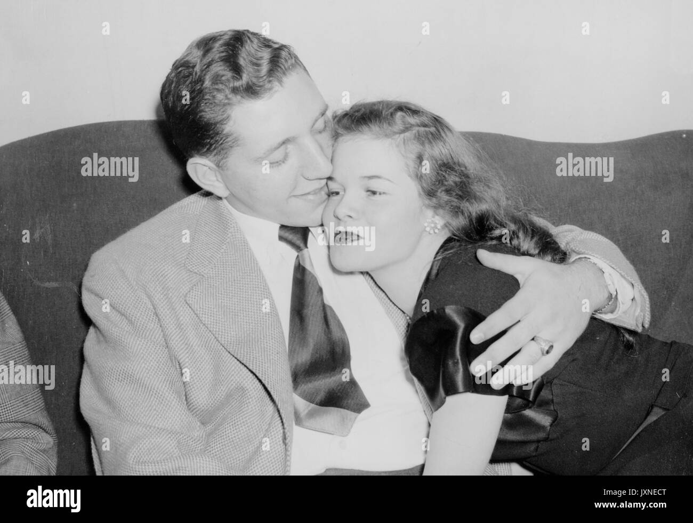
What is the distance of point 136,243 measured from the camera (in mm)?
1344

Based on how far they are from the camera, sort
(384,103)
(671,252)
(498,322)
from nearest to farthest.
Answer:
(498,322)
(384,103)
(671,252)

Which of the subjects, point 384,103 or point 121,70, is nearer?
point 384,103

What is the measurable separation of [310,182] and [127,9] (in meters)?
0.66

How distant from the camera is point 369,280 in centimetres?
152

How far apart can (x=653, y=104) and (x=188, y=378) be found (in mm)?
1378

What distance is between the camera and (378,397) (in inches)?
56.7

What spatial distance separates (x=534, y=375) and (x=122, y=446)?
73 cm

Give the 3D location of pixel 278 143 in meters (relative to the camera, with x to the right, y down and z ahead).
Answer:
(-0.13, -0.22, 1.32)

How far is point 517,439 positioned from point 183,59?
957 mm

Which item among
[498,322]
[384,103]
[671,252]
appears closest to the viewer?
[498,322]

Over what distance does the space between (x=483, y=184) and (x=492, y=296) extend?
0.31 m

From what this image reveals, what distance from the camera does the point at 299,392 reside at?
142 cm

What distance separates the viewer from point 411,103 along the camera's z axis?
1.41m

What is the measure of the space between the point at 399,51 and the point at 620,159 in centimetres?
59

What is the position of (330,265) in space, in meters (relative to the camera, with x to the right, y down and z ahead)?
(-0.03, 0.01, 1.50)

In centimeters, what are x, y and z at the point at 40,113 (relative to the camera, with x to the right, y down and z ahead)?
(-73, -35, 166)

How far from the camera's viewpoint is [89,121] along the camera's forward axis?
5.51 feet

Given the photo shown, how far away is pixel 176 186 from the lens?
155cm

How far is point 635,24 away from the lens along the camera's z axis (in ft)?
5.76

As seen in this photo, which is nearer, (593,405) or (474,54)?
(593,405)

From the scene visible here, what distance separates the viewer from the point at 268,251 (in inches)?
57.9

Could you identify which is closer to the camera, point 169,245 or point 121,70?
point 169,245
